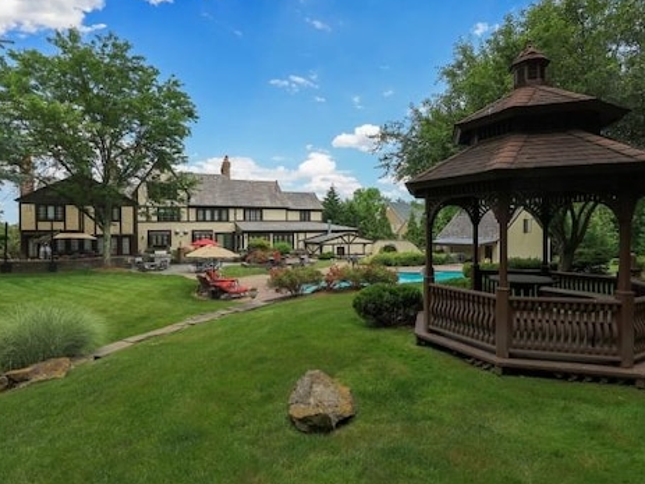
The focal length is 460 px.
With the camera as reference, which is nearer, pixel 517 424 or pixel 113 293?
pixel 517 424

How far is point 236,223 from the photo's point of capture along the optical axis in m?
49.1

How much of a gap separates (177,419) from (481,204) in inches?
270

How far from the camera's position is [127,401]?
7.39m

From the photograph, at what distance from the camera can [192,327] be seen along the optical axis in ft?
45.9

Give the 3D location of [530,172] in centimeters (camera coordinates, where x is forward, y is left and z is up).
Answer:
(715, -320, 108)

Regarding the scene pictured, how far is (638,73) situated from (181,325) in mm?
15920

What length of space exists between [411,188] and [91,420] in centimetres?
686

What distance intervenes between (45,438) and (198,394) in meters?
2.11

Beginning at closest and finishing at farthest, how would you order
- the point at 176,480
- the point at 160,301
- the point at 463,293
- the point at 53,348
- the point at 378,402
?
the point at 176,480, the point at 378,402, the point at 463,293, the point at 53,348, the point at 160,301

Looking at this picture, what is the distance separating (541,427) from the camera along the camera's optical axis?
584 centimetres

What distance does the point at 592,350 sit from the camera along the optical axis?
7.26m

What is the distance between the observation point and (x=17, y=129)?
27645mm

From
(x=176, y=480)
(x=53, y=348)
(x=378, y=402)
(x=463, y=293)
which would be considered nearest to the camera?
(x=176, y=480)

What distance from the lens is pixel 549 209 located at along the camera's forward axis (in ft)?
36.0

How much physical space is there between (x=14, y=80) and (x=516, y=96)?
3035cm

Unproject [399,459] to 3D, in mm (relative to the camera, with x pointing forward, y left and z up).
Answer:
(5231, -854, -2428)

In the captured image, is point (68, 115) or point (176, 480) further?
point (68, 115)

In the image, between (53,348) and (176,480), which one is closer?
(176,480)

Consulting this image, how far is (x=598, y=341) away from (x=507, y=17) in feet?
46.8

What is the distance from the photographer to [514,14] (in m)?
17.1

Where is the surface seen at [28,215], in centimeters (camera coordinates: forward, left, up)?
(3630, 2332, 211)

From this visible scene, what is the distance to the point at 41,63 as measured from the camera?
29.1 metres
